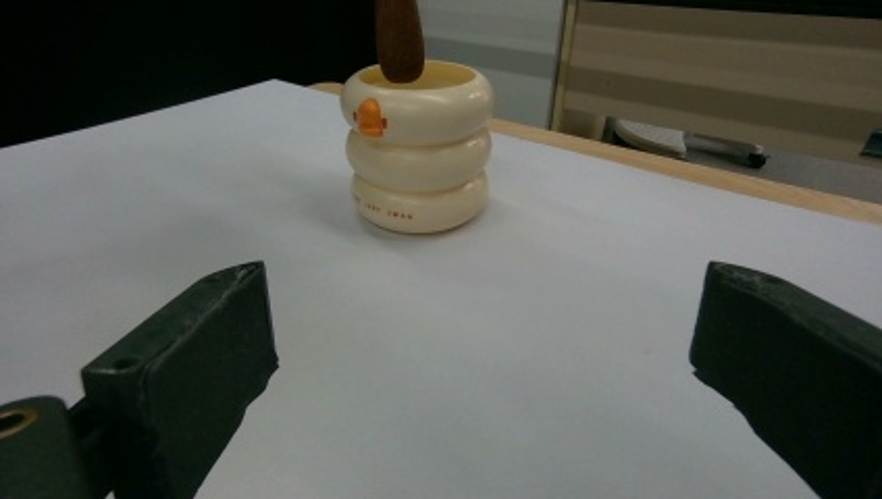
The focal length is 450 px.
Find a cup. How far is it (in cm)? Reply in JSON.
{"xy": [417, 156], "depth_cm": 28.3}
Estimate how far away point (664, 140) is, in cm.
182.4
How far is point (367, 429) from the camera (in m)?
0.193
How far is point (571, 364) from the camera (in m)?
0.223
